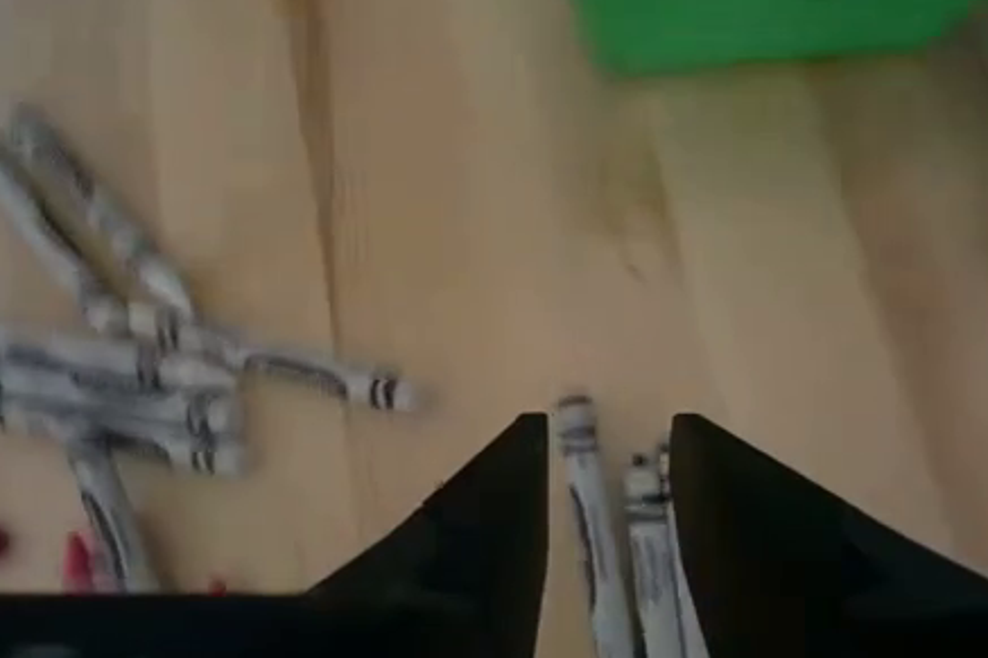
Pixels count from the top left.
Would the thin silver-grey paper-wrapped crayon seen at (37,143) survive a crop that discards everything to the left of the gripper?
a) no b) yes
a
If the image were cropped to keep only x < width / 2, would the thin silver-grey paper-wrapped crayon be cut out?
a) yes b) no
b
